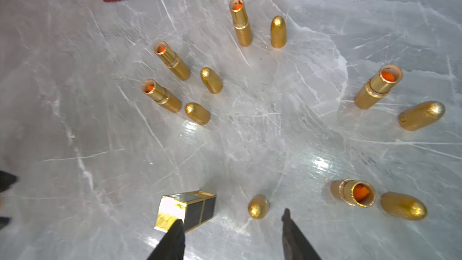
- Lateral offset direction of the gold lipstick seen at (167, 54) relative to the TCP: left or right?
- Left.
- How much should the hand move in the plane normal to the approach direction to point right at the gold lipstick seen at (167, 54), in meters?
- Left 0.076 meters and up 0.044 meters.
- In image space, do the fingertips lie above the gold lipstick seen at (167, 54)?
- No.
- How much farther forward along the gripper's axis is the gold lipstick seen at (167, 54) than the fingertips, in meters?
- 0.165 meters.
